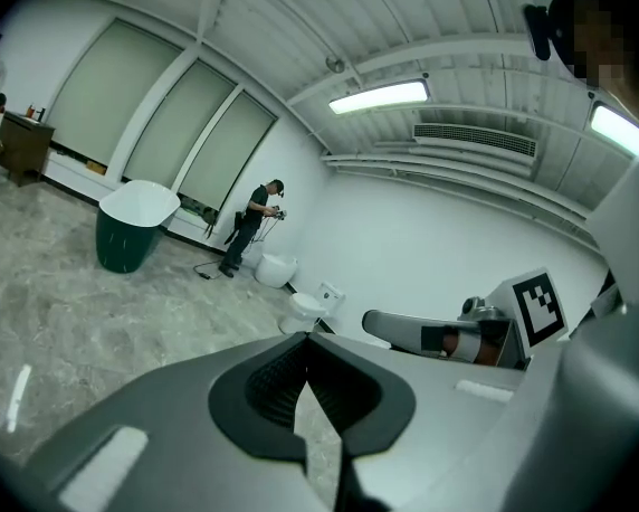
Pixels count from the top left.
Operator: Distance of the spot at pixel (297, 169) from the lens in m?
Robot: Its depth is about 2.83 meters.
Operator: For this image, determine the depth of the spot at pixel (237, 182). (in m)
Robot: The camera is 2.34 meters from the spot at pixel (237, 182).
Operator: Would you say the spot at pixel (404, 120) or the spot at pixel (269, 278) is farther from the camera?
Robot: I think the spot at pixel (269, 278).
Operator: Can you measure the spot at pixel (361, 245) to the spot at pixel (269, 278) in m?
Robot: The distance is about 1.50 meters.
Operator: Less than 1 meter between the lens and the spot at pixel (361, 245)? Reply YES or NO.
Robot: NO
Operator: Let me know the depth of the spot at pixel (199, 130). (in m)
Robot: The spot at pixel (199, 130) sits about 1.72 meters away.
